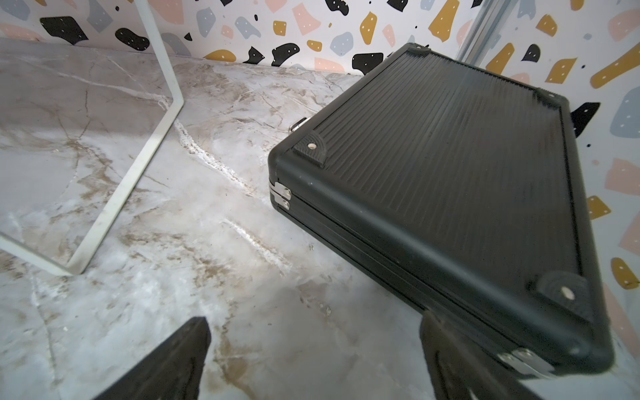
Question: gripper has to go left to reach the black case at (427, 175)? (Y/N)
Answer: N

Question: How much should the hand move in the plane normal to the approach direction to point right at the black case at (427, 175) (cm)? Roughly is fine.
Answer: 8 right; 3 up

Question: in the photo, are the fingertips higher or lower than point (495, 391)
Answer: higher

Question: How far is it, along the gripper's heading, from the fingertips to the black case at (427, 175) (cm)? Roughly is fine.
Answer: 8

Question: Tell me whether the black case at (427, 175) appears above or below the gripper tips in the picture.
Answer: above

